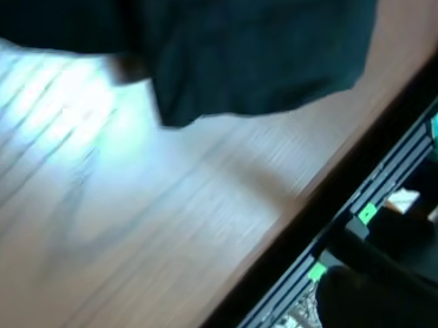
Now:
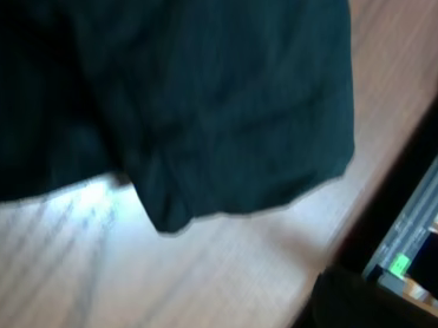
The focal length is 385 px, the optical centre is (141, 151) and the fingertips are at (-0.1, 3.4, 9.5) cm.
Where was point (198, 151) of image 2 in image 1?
[220, 35]
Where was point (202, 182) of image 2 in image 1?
[216, 73]
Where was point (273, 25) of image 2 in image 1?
out of view
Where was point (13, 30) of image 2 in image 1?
out of view
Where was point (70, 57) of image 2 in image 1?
out of view
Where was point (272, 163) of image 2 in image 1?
[287, 61]
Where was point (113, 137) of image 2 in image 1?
[136, 3]
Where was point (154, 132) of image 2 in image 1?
[180, 7]
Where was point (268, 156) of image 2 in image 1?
[286, 52]
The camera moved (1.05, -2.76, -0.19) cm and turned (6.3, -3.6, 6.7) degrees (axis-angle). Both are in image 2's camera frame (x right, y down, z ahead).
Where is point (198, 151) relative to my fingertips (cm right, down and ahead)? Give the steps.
Same point in image 1: (220, 35)
Lens distortion: small
Without the rotation = (220, 35) rotated by (-6.3, 3.6, -6.7) degrees = (231, 69)
Disparity in y = 69 - 151 = -82 px
Pixels from centre = 69 - 151 = -82 px
Depth = (focal length * move down - pixels from centre * move ahead) / disparity = (385 * (-2.76) - (-82) * (-0.19)) / (-82) = (-1062.6 - 15.58) / (-82) = -1078.18 / (-82) = 13.1 cm
Right of the camera = (x - centre x) * depth / focal length = (198 - 141) * 13.1 / 385 = 1.9 cm
Down from the camera = (y - centre y) * depth / focal length = (151 - 151) * 13.1 / 385 = 0.0 cm
From the fingertips = (right, down, depth) - fingertips = (1.9, 0.0, 13.1) - (-0.1, 3.4, 9.5) = (2.0, -3.4, 3.6) cm
Would the fingertips close on that exact spot? no
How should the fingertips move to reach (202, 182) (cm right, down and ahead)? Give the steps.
Same point in image 1: (216, 73)
Lens distortion: small
Without the rotation = (216, 73) rotated by (-6.3, 3.6, -6.7) degrees = (233, 106)
Disparity in y = 106 - 182 = -76 px
Pixels from centre = 106 - 151 = -45 px
Depth = (focal length * move down - pixels from centre * move ahead) / disparity = (385 * (-2.76) - (-45) * (-0.19)) / (-76) = (-1062.6 - 8.55) / (-76) = -1071.15 / (-76) = 14.1 cm
Right of the camera = (x - centre x) * depth / focal length = (202 - 141) * 14.1 / 385 = 2.2 cm
Down from the camera = (y - centre y) * depth / focal length = (182 - 151) * 14.1 / 385 = 1.1 cm
From the fingertips = (right, down, depth) - fingertips = (2.2, 1.1, 14.1) - (-0.1, 3.4, 9.5) = (2.3, -2.3, 4.6) cm
Would the fingertips close on that exact spot? no
